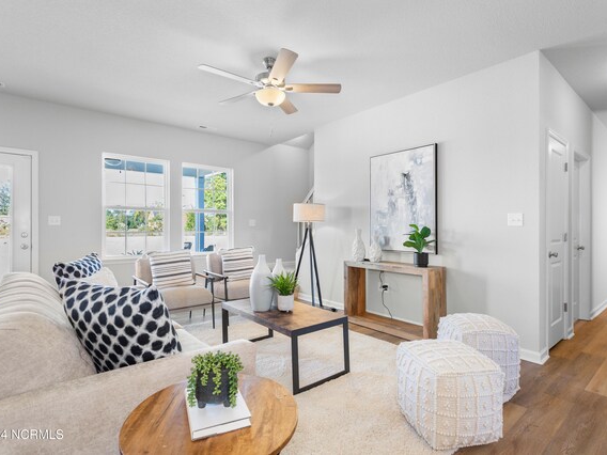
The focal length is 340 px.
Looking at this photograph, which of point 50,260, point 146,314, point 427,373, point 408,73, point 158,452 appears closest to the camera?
point 158,452

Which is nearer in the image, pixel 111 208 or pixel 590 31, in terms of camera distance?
pixel 590 31

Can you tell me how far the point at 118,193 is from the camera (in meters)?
5.00

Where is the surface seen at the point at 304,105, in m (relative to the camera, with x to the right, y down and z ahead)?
(0.01, -1.56, 4.36)

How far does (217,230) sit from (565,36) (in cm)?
511

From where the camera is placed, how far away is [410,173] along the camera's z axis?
392cm

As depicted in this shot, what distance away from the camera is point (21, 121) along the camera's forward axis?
4.21 metres

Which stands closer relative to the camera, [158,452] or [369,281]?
[158,452]

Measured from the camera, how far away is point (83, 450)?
1.25 meters

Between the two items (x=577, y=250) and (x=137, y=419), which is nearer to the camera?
(x=137, y=419)

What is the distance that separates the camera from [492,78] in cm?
324

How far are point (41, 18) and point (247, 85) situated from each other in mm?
1812

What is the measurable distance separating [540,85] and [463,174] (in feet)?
3.20

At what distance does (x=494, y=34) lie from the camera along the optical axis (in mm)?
2706

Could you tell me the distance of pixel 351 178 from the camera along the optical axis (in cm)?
474

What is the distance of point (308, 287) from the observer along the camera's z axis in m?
5.53

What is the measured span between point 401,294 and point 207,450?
3.42 metres

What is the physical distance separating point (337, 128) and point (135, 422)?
4463 millimetres

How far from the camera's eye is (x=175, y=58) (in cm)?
317

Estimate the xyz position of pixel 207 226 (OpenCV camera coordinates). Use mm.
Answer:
(-1621, -10, 5847)

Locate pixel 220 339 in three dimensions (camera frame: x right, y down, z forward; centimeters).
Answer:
(-86, 117, 359)

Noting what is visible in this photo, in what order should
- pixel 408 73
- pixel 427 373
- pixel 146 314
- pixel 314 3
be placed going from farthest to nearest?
1. pixel 408 73
2. pixel 314 3
3. pixel 427 373
4. pixel 146 314

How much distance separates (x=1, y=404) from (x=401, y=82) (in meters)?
3.88
